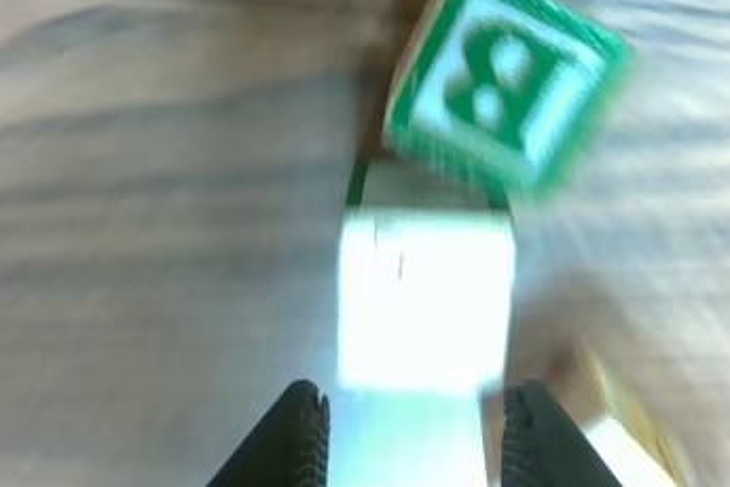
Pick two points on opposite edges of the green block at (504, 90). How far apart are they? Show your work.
Actual span ~ 3.1 cm
Endpoints: (411, 42), (586, 133)
Span in pixels = sqrt((586 - 411)**2 + (133 - 42)**2) = 197 px
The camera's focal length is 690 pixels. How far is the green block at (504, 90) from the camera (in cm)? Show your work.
Distance = focal length * actual span / span in pixels = 690 * 3.1 / 197 = 10.9 cm
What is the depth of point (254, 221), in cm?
15.0
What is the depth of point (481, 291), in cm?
11.5
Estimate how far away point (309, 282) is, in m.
0.155
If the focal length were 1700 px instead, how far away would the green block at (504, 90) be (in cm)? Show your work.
Distance = focal length * actual span / span in pixels = 1700 * 3.1 / 197 = 26.8 cm
